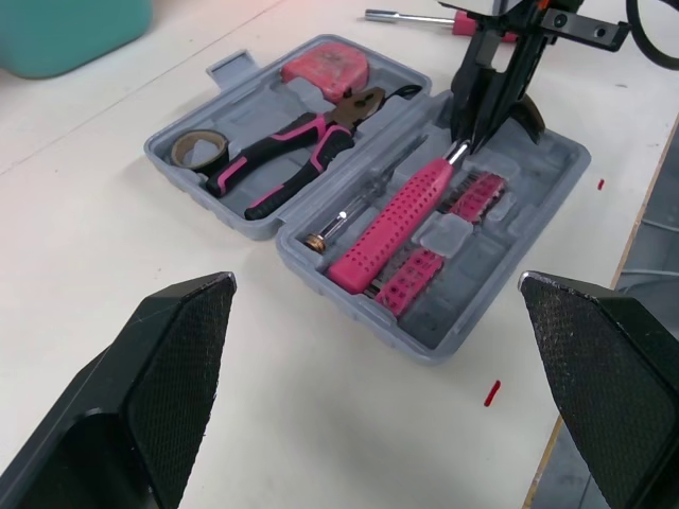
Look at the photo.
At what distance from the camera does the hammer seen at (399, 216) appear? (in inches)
about 10.0 inches

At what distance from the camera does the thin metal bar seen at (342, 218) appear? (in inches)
about 10.3 inches

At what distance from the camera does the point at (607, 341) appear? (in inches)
about 2.8 inches

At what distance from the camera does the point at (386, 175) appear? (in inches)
about 11.1 inches

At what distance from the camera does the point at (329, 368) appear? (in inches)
about 8.7 inches

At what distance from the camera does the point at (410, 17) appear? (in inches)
about 16.3 inches

